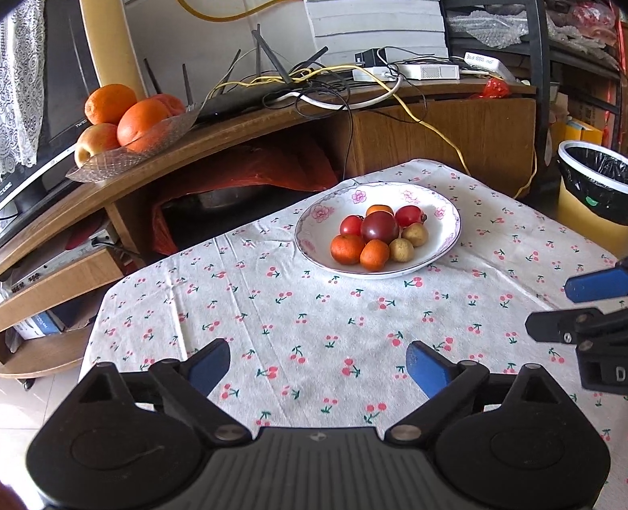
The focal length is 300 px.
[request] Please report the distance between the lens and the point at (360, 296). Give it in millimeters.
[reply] Roughly 274 millimeters.
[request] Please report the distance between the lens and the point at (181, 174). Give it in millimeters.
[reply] Roughly 493 millimeters.
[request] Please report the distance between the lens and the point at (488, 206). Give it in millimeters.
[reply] Roughly 339 millimeters.
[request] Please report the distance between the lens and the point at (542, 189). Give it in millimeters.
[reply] Roughly 608 millimeters.
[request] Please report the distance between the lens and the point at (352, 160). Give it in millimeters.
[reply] Roughly 493 millimeters.
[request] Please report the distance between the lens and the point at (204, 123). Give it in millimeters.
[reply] Roughly 460 millimeters.
